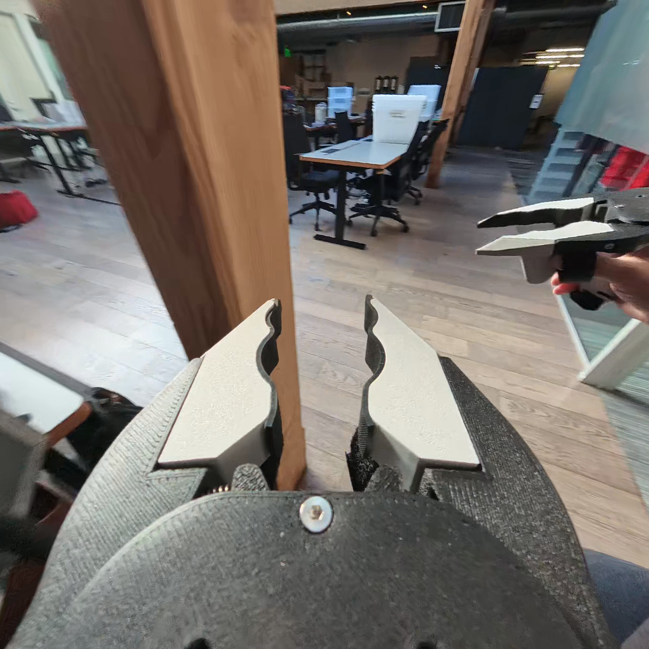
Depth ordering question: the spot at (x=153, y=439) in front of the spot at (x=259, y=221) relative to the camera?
Yep
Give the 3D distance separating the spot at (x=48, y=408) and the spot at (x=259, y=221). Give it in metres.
Approximately 0.504 m
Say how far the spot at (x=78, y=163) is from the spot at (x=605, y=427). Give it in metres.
Approximately 7.632 m
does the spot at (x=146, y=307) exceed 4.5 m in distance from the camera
Nope
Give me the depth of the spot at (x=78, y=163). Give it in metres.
Approximately 4.944 m
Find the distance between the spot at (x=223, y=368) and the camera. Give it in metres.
Approximately 0.089 m
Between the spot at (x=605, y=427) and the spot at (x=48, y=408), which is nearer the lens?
The spot at (x=48, y=408)
